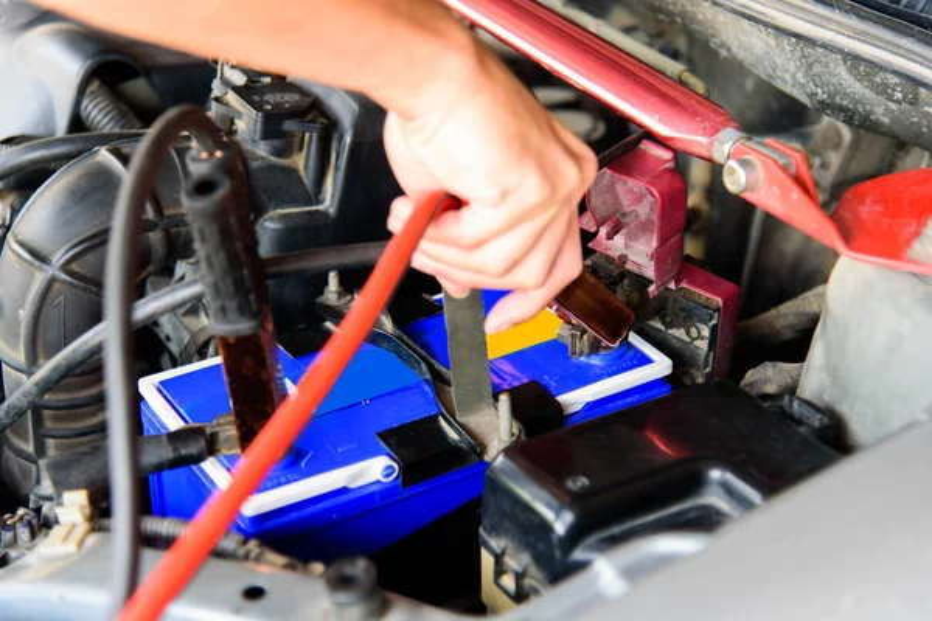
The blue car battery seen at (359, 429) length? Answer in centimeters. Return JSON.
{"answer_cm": 23.1}

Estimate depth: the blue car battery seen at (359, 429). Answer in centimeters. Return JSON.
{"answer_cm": 69.5}

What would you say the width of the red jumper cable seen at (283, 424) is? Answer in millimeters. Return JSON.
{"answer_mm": 10}

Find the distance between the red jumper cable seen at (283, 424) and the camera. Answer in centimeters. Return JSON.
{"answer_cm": 52.4}

